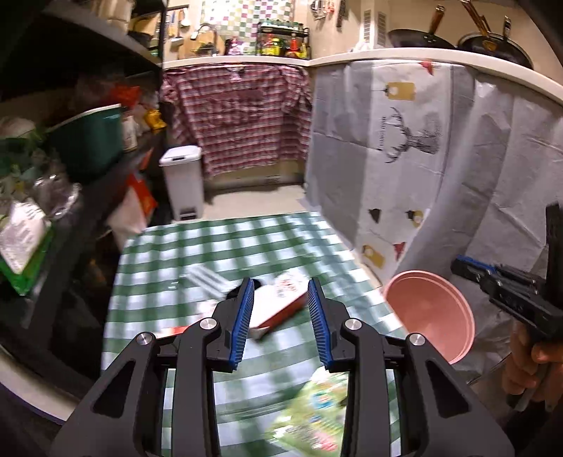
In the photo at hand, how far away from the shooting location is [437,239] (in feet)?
1.47

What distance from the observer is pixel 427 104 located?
0.42 m

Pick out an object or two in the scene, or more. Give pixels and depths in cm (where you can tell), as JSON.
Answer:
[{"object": "plaid cloth", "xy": [239, 116], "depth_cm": 103.7}, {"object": "white pedal bin", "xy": [183, 183], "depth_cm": 93.5}, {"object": "green wrapper", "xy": [313, 418]}, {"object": "green checked table", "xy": [225, 246], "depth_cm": 43.6}]

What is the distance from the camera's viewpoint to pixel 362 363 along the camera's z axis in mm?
56

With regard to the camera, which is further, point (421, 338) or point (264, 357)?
point (264, 357)

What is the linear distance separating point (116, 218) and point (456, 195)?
0.87 metres

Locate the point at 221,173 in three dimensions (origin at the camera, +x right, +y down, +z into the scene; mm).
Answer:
(-341, -317, 1169)

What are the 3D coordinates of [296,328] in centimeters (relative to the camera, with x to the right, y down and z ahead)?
(2.2, 14.6, 29.5)

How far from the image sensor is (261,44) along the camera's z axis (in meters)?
1.16

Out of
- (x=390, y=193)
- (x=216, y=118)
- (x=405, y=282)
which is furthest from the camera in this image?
(x=216, y=118)

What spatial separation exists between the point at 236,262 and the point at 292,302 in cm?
15.1

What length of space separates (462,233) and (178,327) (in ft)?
2.04

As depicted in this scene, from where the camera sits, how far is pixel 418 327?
0.47 meters

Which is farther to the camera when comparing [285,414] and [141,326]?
[141,326]

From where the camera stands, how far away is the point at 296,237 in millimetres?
476

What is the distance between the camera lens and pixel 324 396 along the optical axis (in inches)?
7.70

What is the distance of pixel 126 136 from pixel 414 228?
945mm

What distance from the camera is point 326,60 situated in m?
0.81
